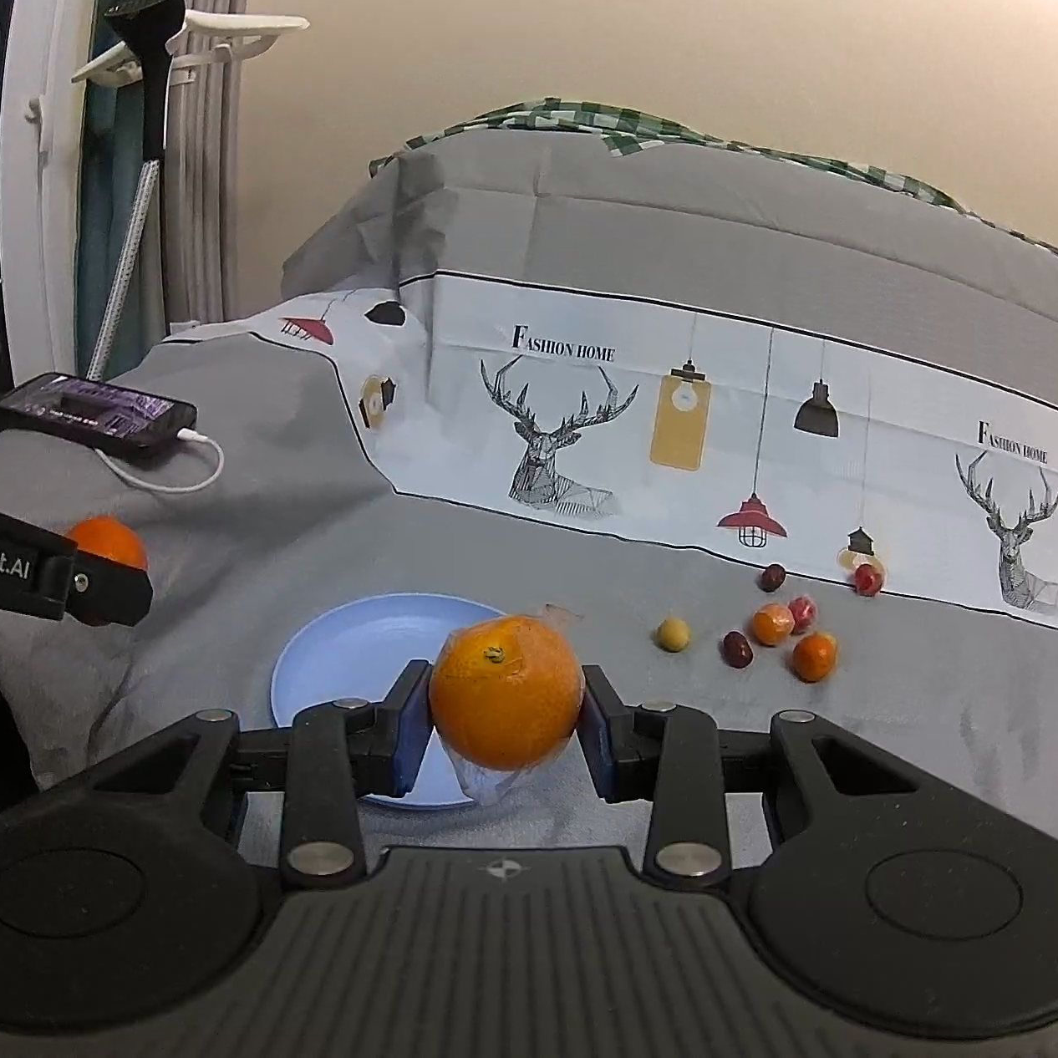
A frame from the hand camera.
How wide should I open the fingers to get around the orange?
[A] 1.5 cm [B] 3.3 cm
B
